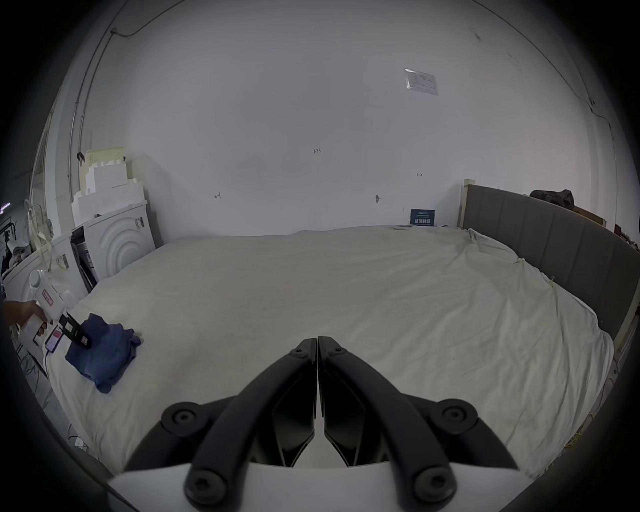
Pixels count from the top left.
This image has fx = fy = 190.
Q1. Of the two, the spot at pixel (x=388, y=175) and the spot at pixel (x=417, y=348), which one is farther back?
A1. The spot at pixel (x=388, y=175), it's more distant.

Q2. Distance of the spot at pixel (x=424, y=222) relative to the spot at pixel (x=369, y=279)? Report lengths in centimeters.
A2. Around 80.2 centimetres, point to point.

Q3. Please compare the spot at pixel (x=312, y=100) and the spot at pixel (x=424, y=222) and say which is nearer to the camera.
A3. That's the spot at pixel (x=312, y=100).

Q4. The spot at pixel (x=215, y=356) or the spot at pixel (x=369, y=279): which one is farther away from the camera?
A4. Farther: the spot at pixel (x=369, y=279)

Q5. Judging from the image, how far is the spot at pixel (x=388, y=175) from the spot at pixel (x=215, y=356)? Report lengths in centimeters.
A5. The distance is about 112.3 centimetres.

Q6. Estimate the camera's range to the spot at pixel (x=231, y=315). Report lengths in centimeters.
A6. I'd estimate 42.1 centimetres.

